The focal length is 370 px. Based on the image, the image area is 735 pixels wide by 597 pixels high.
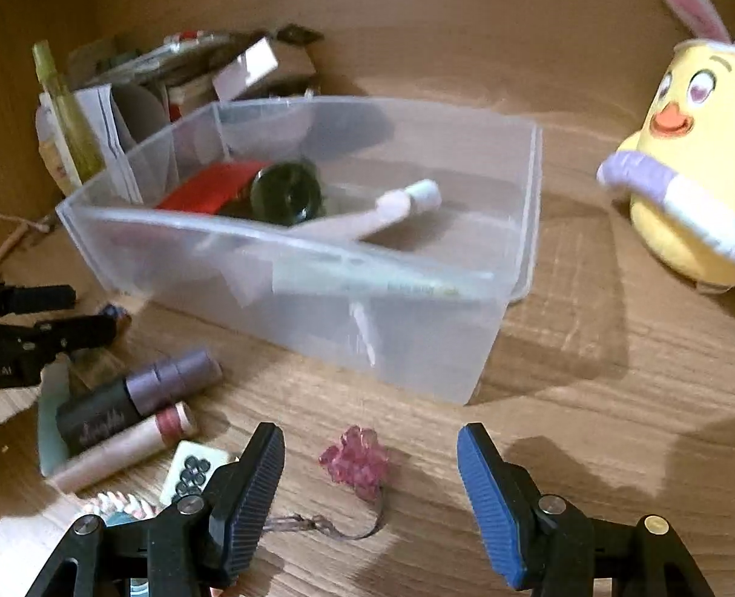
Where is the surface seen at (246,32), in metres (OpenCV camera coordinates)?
(-0.129, -0.294, 0.316)

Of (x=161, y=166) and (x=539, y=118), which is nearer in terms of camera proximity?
(x=161, y=166)

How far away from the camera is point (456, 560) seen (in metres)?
0.105

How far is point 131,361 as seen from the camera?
18.0 cm

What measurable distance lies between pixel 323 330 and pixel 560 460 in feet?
0.371

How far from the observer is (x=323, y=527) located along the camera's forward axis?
11.8 cm

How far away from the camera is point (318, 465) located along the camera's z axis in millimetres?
136

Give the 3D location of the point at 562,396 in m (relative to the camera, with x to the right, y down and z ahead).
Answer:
(0.088, 0.042, 0.149)

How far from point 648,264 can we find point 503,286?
197 mm

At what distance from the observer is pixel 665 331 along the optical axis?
16.8 centimetres

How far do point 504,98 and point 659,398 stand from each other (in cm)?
27.5

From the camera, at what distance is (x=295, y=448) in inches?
5.59

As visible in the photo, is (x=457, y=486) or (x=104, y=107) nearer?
(x=457, y=486)

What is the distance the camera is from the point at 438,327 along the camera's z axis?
0.120 meters

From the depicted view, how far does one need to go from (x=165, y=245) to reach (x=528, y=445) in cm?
18.1

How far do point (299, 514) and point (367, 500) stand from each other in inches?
1.04

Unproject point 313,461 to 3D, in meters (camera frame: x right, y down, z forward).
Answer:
(-0.022, 0.064, 0.138)

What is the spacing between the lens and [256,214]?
0.210 metres

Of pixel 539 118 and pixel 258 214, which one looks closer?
pixel 258 214

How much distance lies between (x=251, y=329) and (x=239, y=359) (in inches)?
0.65

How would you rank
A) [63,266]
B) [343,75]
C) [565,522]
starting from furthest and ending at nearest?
[343,75] > [63,266] > [565,522]

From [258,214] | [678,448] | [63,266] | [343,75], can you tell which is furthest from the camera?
[343,75]

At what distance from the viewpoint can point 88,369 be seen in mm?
173
